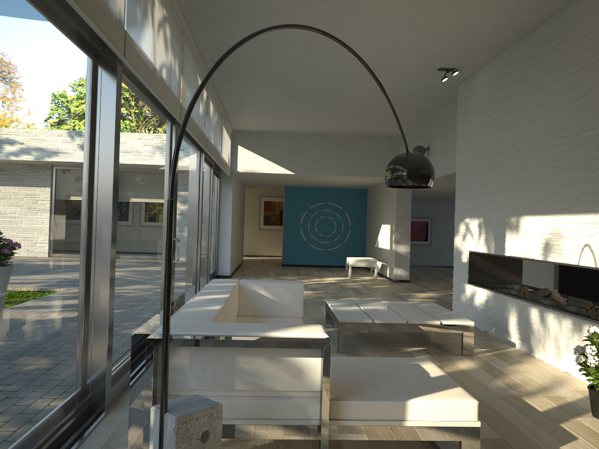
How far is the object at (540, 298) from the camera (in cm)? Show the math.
Edge pixels: (531, 298), (552, 300)
True size ~ 20.5 cm
Size in the image = sqrt((552 - 531)**2 + (300 - 298)**2) = 21 px
Focal length ~ 520 px
Distance from the camera = focal length * true size / size in the image = 520 * 20.5 / 21 = 507.6 cm
